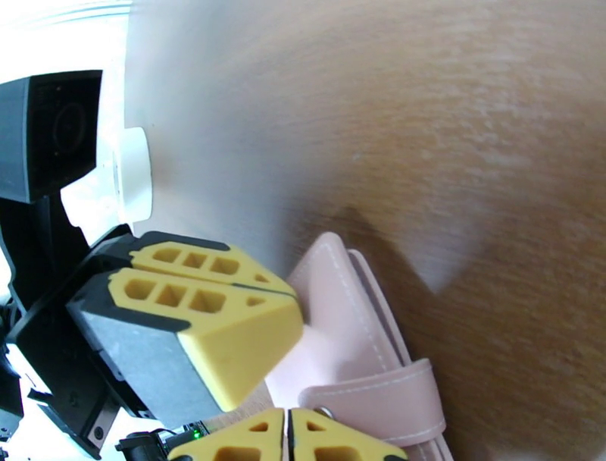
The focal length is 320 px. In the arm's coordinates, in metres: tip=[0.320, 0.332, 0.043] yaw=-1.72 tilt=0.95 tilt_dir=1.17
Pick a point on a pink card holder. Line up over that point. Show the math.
Pink card holder: pixel (350, 367)
Spot straight below the gripper: (335, 395)
Offset right in the picture ≈ 0.005 m
Offset up in the picture ≈ 0.014 m
Picture right, in the arm's axes = (cos(yaw), sin(yaw)) = (cos(-1.72), sin(-1.72)) = (-0.149, -0.989)
Picture up, in the arm's axes = (-sin(yaw), cos(yaw)) = (0.989, -0.149)
Move = offset right * picture right + offset up * picture up = 0.005 * (-0.149, -0.989) + 0.014 * (0.989, -0.149) = (0.013, -0.007) m
New position = tip + move = (0.320, 0.332) + (0.013, -0.007) = (0.333, 0.325) m
Distance to move = sqrt(0.013^2 + (-0.007)^2) = 0.015 m
Already lined up (within 0.02 m)? 0.015 < 0.02, so yes
